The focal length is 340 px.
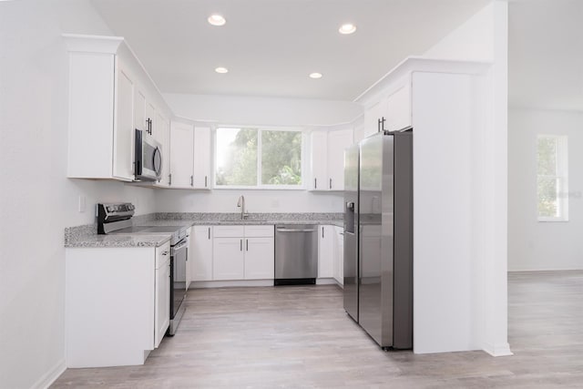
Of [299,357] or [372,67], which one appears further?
[372,67]

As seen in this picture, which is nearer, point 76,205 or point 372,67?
point 76,205

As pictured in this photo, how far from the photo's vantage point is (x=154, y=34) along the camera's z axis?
10.9 ft

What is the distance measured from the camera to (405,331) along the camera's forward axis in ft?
8.93

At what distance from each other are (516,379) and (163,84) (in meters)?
5.00

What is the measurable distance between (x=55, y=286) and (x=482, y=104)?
3414mm

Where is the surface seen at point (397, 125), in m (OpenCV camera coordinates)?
(0.90, -0.59, 2.94)

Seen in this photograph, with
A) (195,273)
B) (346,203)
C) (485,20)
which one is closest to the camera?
(485,20)

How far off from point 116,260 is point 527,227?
6.30 metres

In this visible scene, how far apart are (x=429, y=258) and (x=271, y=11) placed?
243 centimetres

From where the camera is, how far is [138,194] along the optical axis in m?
4.20

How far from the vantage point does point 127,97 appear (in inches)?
108

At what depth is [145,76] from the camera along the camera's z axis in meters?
3.10

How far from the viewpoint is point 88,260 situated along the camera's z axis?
7.86 feet

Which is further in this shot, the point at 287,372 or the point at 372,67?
the point at 372,67

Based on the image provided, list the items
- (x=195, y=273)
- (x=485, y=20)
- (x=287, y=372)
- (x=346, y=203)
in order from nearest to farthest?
(x=287, y=372), (x=485, y=20), (x=346, y=203), (x=195, y=273)

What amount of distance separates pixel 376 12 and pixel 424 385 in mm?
2871

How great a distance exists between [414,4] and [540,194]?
4.93 m

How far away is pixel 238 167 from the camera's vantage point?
17.9 feet

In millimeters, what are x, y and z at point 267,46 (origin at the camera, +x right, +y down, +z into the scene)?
(-253, -1546, 3611)

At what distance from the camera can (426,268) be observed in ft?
8.89

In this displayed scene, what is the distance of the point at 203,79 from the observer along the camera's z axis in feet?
15.1

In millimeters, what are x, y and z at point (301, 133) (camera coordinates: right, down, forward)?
(170, -991, 5598)
